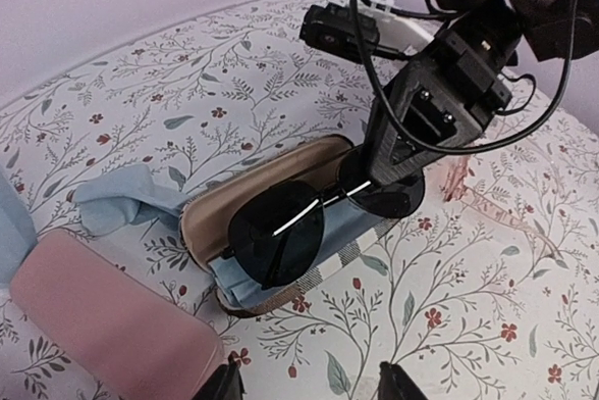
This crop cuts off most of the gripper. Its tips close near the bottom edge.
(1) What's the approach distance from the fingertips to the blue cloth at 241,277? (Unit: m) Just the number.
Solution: 0.104
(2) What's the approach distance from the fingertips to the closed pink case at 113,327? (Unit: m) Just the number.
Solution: 0.070
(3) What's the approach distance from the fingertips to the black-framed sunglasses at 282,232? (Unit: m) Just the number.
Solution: 0.108
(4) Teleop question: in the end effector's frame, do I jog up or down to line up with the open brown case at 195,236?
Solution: down
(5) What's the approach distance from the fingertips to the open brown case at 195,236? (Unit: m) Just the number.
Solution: 0.135
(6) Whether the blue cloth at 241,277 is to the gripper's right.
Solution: No
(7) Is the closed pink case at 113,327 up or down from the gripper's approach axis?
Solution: down
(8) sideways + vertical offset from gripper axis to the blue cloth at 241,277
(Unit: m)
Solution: left by 0.041 and down by 0.042
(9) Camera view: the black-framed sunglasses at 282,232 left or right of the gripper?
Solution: left
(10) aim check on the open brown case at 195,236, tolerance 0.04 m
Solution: No
